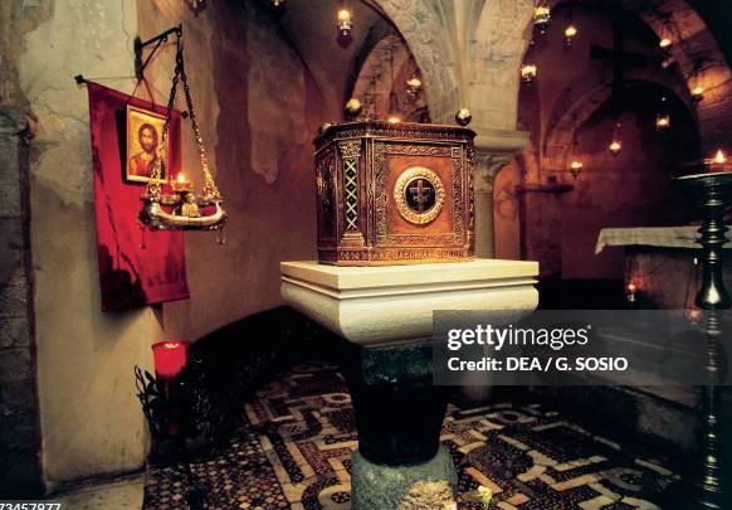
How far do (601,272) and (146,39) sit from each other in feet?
42.3

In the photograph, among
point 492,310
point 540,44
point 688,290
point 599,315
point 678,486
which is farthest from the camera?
point 540,44

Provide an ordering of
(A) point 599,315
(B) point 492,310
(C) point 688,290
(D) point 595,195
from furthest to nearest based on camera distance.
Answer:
1. (D) point 595,195
2. (A) point 599,315
3. (C) point 688,290
4. (B) point 492,310

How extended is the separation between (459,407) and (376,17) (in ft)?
20.6

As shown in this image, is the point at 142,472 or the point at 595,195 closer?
the point at 142,472

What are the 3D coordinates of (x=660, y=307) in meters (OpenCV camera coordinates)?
(3.44, 0.62, 4.83)

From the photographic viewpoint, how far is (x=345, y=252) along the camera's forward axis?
1.60 meters

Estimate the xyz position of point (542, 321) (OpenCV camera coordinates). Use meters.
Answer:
(2.68, 1.01, 6.26)

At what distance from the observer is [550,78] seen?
10.2 m

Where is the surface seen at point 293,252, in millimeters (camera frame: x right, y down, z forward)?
(-1210, -42, 6888)

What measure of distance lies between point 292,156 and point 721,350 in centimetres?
591

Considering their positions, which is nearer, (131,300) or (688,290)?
(131,300)

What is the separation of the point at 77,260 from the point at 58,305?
0.36 meters

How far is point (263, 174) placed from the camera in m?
6.10

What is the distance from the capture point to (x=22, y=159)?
2.89m

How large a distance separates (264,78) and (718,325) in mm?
6052

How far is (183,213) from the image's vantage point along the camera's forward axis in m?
2.67

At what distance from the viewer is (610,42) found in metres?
9.79

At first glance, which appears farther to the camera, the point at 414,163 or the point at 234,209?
the point at 234,209

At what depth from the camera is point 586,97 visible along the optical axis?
10306 millimetres

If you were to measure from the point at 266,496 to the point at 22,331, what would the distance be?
6.81 ft

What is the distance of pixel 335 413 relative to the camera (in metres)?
4.38

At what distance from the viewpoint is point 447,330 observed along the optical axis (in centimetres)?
148
